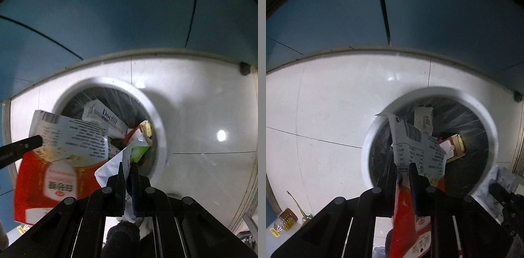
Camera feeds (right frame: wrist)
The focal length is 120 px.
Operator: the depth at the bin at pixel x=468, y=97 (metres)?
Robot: I'd say 0.172 m.
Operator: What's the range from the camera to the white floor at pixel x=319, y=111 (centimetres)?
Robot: It's roughly 42.8 cm from the lens.
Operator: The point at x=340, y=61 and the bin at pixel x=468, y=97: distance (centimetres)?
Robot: Around 48.3 cm, point to point.
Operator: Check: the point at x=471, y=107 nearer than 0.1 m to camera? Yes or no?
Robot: No
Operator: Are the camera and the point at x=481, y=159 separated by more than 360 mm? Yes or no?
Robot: No
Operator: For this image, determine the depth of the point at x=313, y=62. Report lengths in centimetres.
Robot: Close to 41.3 cm.
